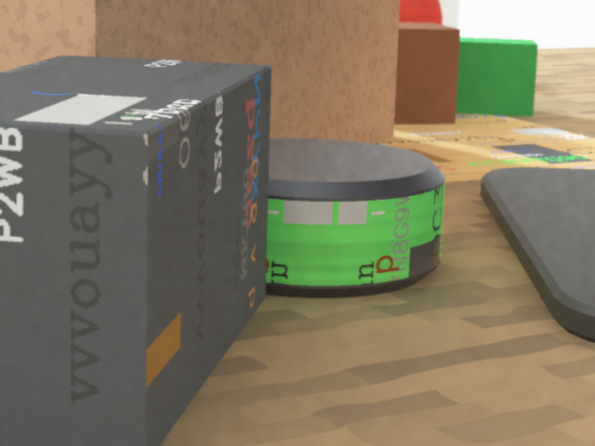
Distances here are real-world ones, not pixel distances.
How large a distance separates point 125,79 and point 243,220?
48 mm

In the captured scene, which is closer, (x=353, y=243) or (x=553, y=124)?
(x=353, y=243)

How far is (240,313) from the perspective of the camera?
35.6cm

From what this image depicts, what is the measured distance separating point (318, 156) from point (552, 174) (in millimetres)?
155

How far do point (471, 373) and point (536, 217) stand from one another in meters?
0.144

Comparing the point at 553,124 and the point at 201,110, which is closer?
the point at 201,110

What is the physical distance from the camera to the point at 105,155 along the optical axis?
258 millimetres

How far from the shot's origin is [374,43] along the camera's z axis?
25.50 inches

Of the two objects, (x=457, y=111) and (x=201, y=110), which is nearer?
(x=201, y=110)

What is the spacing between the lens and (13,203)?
26.3 centimetres

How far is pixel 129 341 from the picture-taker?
0.871 feet

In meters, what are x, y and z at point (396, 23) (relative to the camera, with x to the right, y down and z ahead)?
(0.050, -0.101, 0.677)

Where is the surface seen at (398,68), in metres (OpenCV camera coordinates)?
(0.054, -0.084, 0.724)

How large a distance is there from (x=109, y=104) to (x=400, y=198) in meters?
0.126

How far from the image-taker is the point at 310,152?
0.435 metres

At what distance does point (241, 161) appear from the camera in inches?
13.53

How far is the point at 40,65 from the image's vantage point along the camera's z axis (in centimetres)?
35.8
